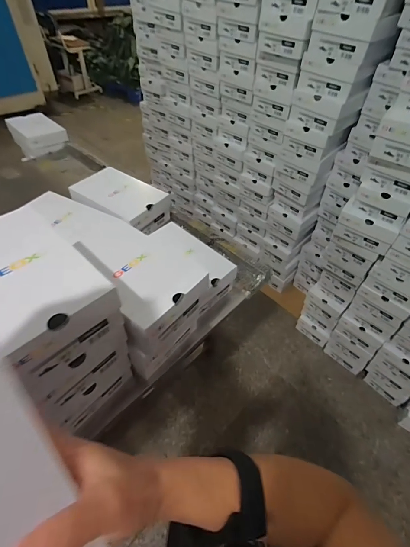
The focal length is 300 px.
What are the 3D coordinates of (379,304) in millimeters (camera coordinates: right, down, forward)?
(679, 120, 1118)

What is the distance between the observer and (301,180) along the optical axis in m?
1.242

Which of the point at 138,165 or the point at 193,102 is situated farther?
the point at 138,165

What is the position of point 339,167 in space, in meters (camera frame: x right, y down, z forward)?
(0.591, -0.464, 1.264)

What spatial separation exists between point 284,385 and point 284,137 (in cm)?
111.1

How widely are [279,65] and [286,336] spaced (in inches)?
47.82

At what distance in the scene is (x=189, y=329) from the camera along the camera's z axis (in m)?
0.733

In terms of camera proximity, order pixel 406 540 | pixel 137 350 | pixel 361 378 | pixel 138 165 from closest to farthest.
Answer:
pixel 137 350 → pixel 406 540 → pixel 361 378 → pixel 138 165

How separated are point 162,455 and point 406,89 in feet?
4.781

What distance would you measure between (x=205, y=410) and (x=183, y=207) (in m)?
1.296

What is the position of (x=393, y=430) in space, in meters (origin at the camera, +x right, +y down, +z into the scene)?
(0.816, 0.679, 1.248)

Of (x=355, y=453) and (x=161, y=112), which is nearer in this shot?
(x=355, y=453)

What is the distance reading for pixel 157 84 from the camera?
157.1cm

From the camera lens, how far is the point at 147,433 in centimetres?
122.0

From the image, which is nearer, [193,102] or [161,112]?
[193,102]

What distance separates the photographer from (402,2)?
0.877m

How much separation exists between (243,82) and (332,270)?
0.867 meters

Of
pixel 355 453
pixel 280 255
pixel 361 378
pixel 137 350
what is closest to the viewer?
pixel 137 350

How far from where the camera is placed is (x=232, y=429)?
1.282 m

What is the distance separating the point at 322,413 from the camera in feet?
4.310

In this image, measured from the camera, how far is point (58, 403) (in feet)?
1.714

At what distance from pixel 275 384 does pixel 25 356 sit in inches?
48.31

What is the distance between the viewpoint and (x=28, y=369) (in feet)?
1.447
